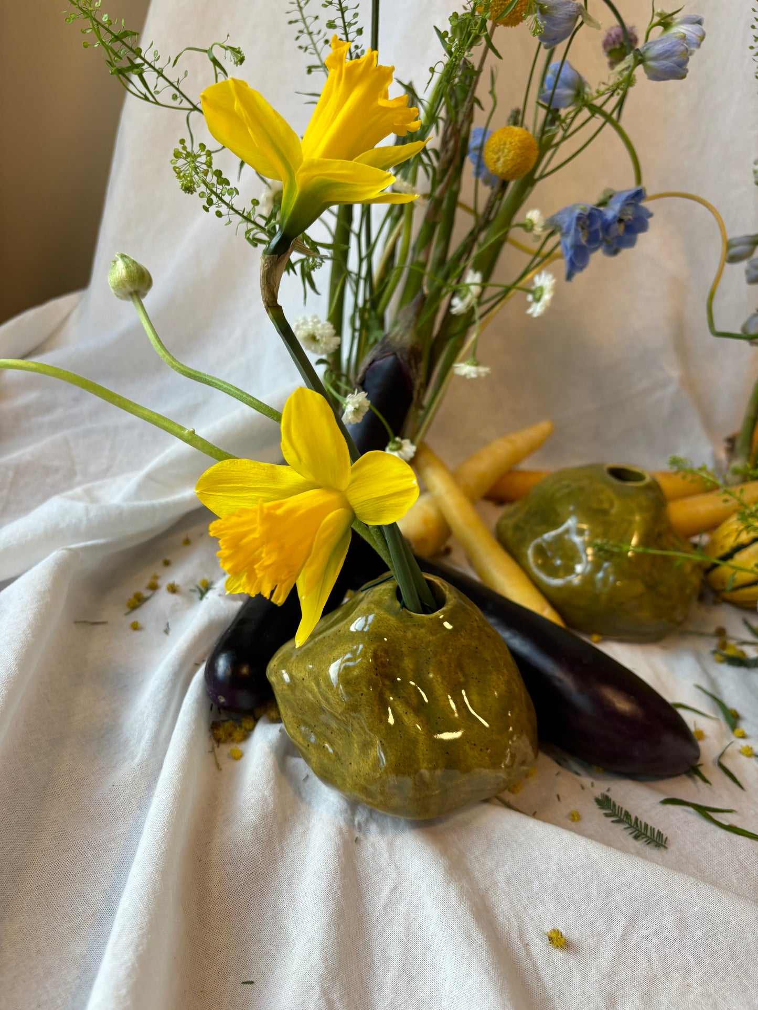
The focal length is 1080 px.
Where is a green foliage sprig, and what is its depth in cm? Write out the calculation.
Pixel: (631, 823)
Edge pixels: (595, 798), (667, 847)
Size in pixels = sqrt((667 - 595)^2 + (847 - 798)^2) = 87 px
Real size: about 3.2 cm
Depth = focal length * real size / size in pixels = 1080 * 3.2 / 87 = 39.7 cm
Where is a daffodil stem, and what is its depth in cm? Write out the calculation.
Pixel: (312, 379)
Edge pixels: (264, 254), (427, 612)
Size in pixels = sqrt((427 - 264)^2 + (612 - 254)^2) = 393 px
Real size: about 12.3 cm
Depth = focal length * real size / size in pixels = 1080 * 12.3 / 393 = 33.8 cm
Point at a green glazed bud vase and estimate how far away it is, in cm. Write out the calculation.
Pixel: (406, 703)
Edge pixels: (273, 656), (536, 749)
Size in pixels = sqrt((536 - 273)^2 + (749 - 656)^2) = 279 px
Real size: about 9.2 cm
Depth = focal length * real size / size in pixels = 1080 * 9.2 / 279 = 35.6 cm
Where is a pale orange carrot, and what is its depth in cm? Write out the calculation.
Pixel: (478, 539)
Edge pixels: (417, 449), (557, 623)
Size in pixels = sqrt((557 - 417)^2 + (623 - 449)^2) = 223 px
Real size: about 10.6 cm
Depth = focal length * real size / size in pixels = 1080 * 10.6 / 223 = 51.3 cm
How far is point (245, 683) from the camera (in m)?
0.404
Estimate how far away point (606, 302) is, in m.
0.617
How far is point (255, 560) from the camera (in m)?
0.298
